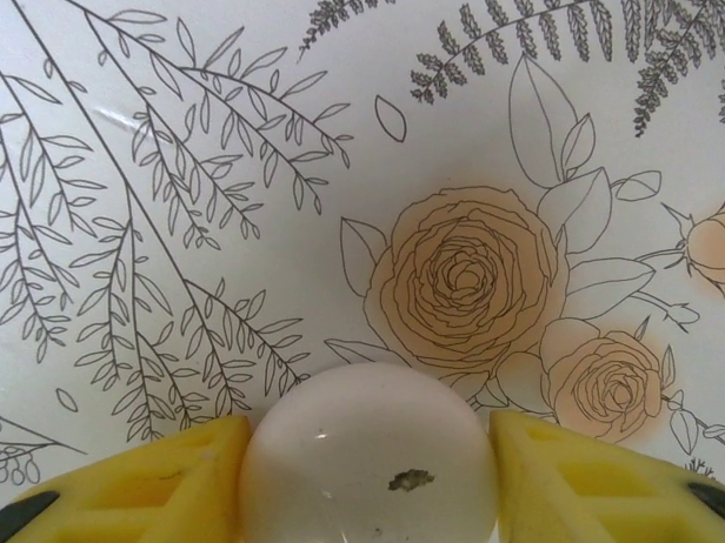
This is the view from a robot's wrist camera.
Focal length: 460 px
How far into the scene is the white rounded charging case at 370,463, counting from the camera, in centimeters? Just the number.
7.7
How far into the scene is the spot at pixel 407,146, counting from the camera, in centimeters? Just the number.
8.8
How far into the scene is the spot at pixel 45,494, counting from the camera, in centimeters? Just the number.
6.1
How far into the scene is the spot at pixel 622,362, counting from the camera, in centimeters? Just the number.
10.1
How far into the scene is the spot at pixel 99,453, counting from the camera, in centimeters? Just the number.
9.4
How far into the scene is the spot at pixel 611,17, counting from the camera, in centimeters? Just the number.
8.7
